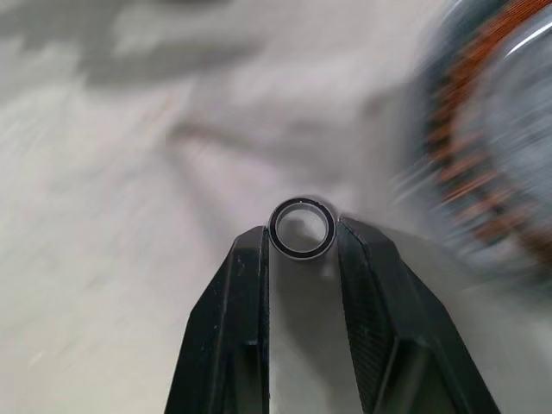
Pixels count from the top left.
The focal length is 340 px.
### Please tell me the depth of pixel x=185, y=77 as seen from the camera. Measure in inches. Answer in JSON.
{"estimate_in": 5.3}

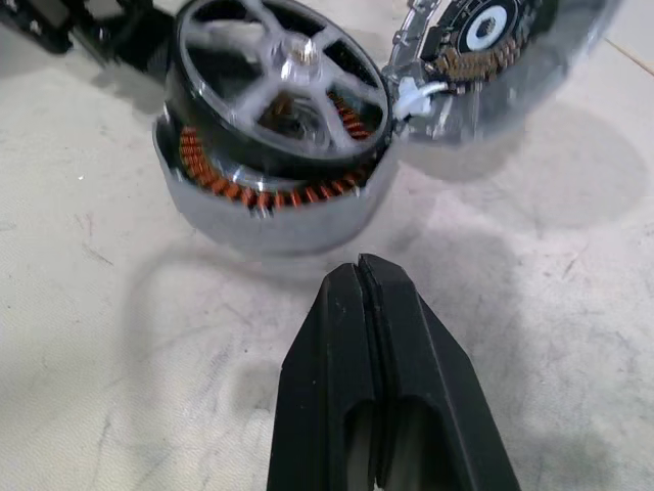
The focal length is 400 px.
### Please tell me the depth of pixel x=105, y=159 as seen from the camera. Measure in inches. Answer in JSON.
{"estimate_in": 6.5}

